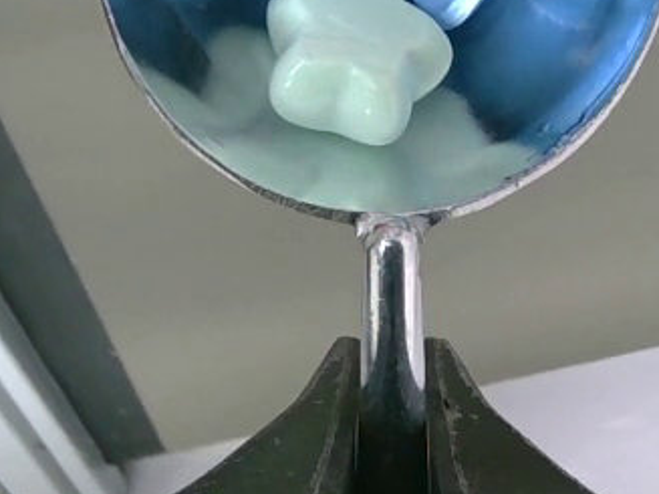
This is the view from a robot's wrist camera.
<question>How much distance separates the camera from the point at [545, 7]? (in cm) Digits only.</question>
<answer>12.1</answer>
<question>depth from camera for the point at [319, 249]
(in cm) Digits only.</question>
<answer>32.8</answer>
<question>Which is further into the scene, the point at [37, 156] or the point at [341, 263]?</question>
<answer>point at [341, 263]</answer>
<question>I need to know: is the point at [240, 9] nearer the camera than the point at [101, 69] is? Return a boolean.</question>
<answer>true</answer>
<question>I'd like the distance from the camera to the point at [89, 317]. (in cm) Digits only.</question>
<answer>34.1</answer>
